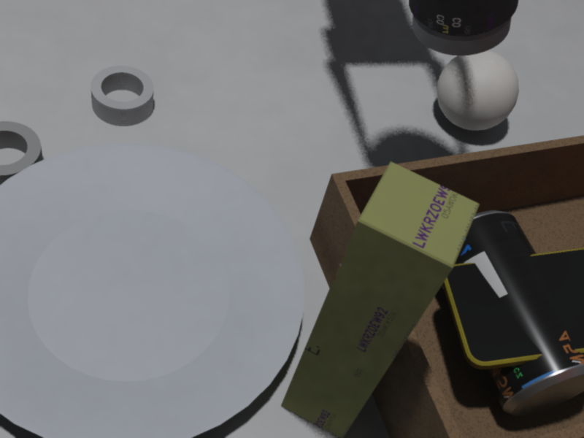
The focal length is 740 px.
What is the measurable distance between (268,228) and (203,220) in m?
0.05

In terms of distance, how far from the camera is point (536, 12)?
2.488 feet

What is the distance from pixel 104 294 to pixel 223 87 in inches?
8.59

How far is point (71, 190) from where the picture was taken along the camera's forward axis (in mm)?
514

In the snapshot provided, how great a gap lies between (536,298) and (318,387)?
14.8 centimetres

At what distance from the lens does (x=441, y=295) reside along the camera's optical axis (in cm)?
52.7

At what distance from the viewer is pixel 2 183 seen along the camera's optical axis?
49.6 centimetres

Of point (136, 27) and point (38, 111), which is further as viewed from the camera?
point (136, 27)

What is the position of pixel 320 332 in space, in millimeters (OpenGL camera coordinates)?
(15, -58, -377)

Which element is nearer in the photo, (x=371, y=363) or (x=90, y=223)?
(x=371, y=363)

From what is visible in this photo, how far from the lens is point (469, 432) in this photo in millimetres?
468

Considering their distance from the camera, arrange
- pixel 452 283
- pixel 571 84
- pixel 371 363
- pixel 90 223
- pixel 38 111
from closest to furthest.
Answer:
pixel 371 363 → pixel 452 283 → pixel 90 223 → pixel 38 111 → pixel 571 84

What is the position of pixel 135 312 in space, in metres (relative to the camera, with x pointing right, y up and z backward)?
(-0.101, -0.060, -0.476)

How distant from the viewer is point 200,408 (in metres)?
0.43

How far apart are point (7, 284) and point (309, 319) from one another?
19.7cm

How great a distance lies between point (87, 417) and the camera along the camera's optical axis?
0.42 m

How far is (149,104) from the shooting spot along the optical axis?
572mm

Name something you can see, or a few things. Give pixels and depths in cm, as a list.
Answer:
- ball (477,90): 58.7 cm
- box (378,295): 33.3 cm
